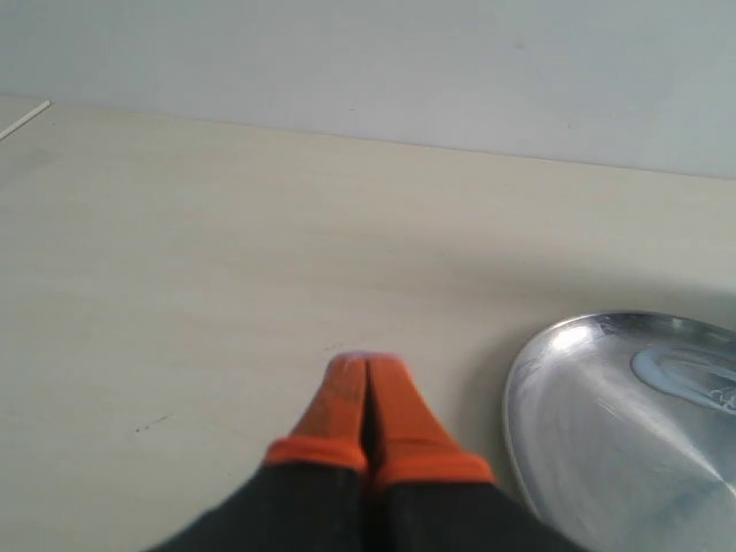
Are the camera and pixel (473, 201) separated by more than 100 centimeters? no
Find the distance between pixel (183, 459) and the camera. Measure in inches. 11.8 inches
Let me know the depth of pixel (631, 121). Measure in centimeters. 64.2 centimeters
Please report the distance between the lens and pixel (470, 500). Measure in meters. 0.070 meters
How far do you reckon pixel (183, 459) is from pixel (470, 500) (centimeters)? 26.7 centimeters
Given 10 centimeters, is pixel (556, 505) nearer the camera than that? no
